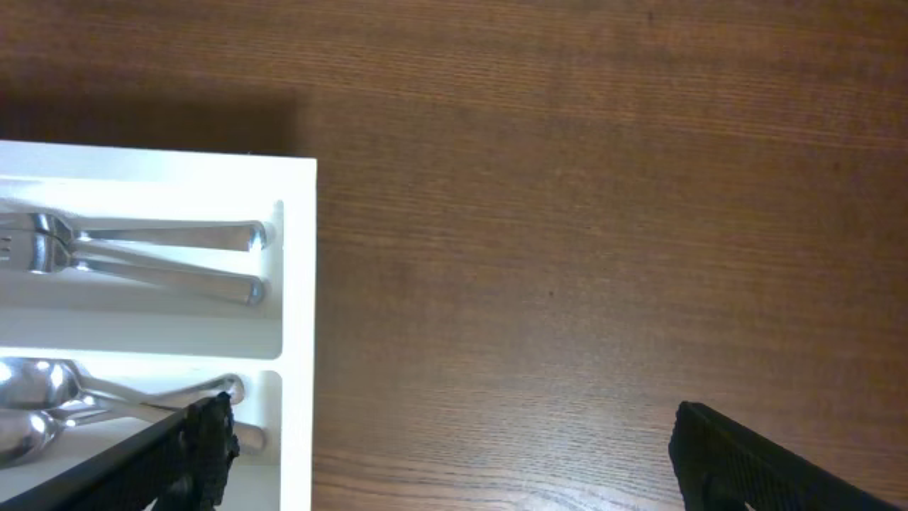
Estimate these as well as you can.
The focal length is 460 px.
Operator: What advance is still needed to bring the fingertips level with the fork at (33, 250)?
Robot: Still 197 mm.
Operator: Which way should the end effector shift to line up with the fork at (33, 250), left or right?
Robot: For the fork at (33, 250), it's left.
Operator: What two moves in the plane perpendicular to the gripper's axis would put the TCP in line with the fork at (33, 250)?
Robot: It's 272 mm left and 50 mm down.
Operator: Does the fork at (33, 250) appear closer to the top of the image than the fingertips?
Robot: Yes.
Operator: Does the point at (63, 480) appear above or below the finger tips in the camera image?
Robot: In the camera image, the point at (63, 480) is below the finger tips.
